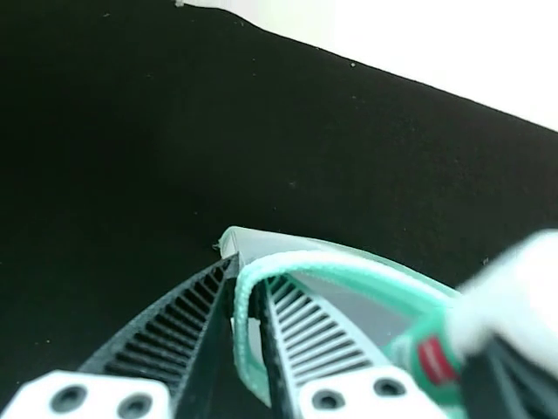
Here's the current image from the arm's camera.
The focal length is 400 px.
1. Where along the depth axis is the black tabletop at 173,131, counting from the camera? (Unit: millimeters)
280 mm
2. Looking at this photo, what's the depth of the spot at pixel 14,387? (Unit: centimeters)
23.0 cm
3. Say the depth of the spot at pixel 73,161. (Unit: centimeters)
26.3 cm
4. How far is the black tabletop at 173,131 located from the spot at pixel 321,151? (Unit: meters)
0.108 m
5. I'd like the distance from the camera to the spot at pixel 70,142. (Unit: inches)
10.5 in
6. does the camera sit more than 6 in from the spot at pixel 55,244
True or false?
true
